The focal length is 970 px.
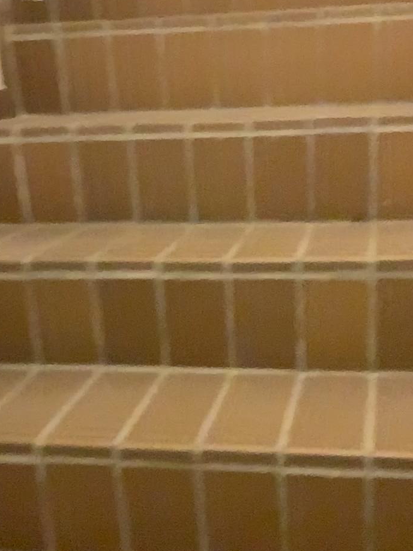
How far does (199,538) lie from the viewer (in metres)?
1.25

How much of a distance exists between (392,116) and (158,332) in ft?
1.78

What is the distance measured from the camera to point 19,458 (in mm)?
1248

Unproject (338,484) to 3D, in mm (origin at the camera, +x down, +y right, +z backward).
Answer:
(256, 162, -1179)

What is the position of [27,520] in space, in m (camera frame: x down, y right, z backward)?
(0.33, -0.24, -1.28)

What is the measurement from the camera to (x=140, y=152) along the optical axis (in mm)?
1704

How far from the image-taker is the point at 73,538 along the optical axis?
4.19 feet

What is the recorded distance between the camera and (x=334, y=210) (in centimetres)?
167

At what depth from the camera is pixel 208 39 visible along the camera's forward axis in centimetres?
198

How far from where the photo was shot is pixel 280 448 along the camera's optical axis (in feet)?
3.93

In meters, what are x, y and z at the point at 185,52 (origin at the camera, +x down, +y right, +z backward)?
(-0.45, -0.04, -1.96)

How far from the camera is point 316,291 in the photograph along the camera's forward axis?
1.42 m

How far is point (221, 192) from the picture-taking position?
5.56ft
